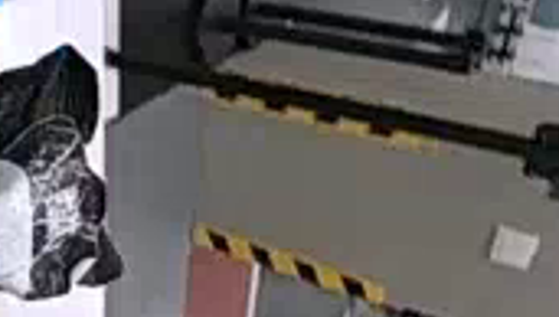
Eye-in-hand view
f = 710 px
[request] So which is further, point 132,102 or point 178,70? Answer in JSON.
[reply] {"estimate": "point 132,102"}
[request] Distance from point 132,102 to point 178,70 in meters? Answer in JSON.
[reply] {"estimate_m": 0.45}
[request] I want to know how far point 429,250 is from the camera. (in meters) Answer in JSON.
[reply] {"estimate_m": 2.53}
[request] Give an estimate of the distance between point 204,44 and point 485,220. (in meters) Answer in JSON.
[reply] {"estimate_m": 1.11}
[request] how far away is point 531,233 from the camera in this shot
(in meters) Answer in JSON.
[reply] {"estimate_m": 2.38}
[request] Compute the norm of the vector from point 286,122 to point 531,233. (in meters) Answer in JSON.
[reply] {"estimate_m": 0.88}
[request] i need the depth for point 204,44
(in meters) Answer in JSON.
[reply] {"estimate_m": 2.51}
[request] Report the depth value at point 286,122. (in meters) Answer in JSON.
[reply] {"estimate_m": 2.56}
